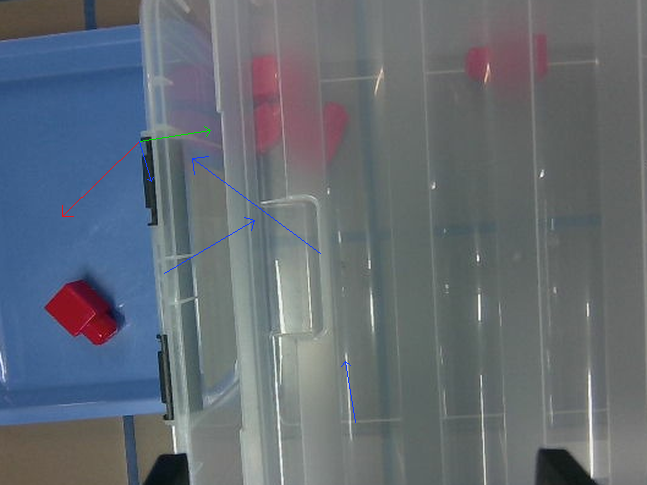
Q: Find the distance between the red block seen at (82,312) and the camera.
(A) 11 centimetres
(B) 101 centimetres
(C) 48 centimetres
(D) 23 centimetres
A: (C) 48 centimetres
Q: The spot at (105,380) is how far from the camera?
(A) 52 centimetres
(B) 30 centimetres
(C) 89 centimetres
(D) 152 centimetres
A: (A) 52 centimetres
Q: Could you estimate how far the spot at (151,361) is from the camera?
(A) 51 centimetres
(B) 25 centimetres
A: (A) 51 centimetres
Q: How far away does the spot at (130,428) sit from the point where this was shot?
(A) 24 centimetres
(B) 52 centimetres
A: (B) 52 centimetres
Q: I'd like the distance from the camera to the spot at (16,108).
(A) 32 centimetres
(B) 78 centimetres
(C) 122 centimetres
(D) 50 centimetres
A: (D) 50 centimetres
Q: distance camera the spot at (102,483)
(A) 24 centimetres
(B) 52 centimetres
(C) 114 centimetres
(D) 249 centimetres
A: (B) 52 centimetres
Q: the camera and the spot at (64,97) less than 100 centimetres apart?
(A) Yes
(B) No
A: (A) Yes
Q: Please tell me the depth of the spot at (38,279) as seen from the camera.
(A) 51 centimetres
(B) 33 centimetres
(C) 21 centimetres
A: (A) 51 centimetres
